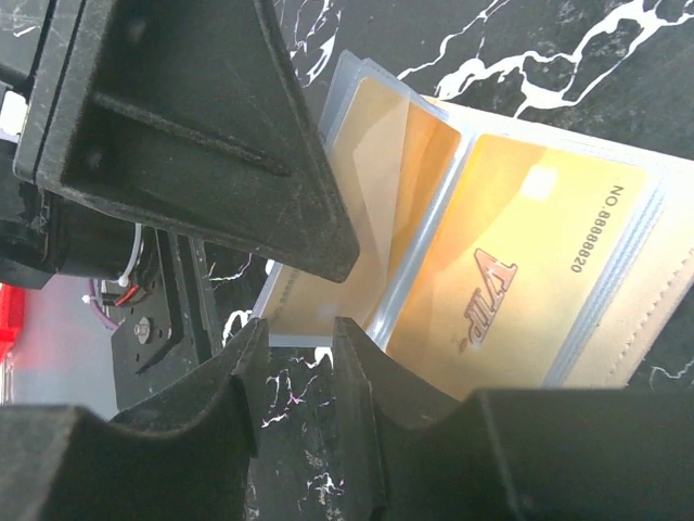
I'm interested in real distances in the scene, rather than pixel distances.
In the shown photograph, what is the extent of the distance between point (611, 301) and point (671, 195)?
0.03 m

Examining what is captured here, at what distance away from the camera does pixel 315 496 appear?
0.668ft

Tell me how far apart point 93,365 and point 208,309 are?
20.6 centimetres

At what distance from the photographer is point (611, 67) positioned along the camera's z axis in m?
0.15

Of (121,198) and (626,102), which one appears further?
(626,102)

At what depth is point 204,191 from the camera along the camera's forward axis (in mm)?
117

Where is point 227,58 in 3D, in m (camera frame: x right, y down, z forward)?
(-0.028, -0.047, 0.106)

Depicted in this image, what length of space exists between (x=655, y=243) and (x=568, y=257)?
0.02 m

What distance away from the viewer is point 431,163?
0.16m

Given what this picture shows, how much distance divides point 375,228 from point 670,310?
3.21 inches

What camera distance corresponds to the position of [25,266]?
0.916 ft

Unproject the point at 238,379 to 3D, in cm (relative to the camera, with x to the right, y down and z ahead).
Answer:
(-2.4, 2.6, 10.1)

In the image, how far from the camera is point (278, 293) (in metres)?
0.14

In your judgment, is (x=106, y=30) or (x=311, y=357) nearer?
(x=106, y=30)

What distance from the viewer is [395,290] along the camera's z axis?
0.18 m

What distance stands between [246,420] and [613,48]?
14.8 cm

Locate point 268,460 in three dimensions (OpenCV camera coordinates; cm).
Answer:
(-3.9, 9.9, 22.8)

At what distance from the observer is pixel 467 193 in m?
0.16

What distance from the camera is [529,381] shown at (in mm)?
139

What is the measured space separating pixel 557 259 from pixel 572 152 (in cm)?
3.1

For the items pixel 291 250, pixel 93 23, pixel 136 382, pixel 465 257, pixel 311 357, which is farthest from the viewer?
pixel 136 382

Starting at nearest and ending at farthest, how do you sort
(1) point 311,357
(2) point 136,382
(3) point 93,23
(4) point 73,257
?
1. (3) point 93,23
2. (1) point 311,357
3. (4) point 73,257
4. (2) point 136,382

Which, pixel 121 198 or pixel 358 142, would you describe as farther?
pixel 358 142
